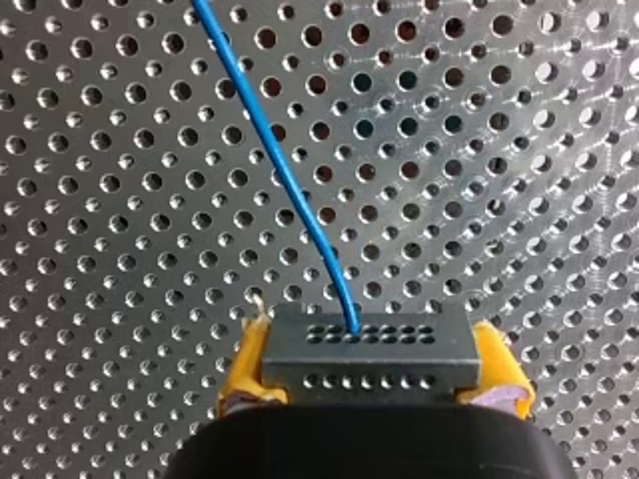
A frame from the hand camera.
- depth of the connector at pixel 366,350: 11.6 cm
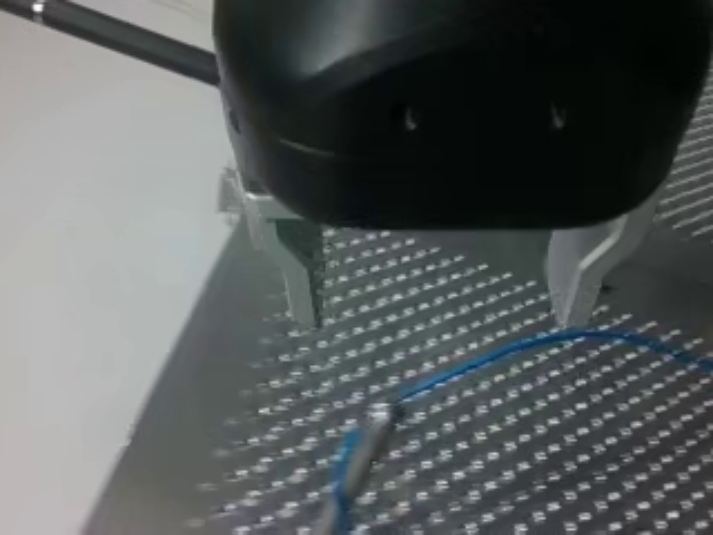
- depth of the surface at 328,469: 38.1 cm
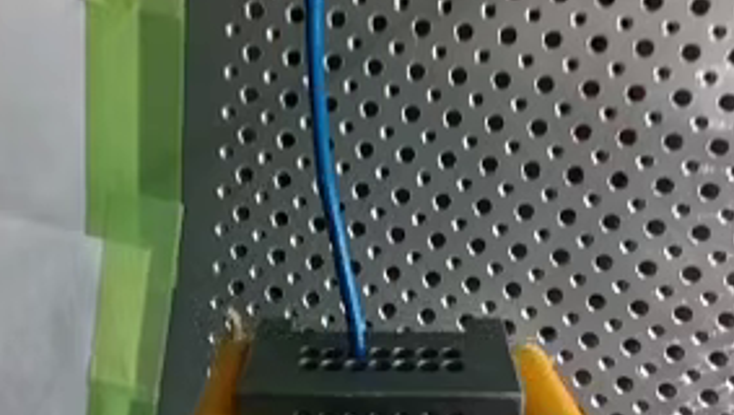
- depth of the connector at pixel 374,379: 11.4 cm
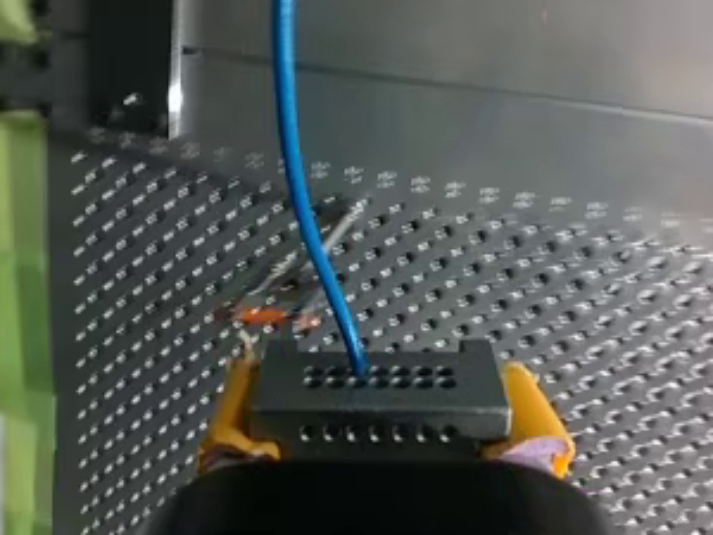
- depth of the surface at 284,236: 44.3 cm
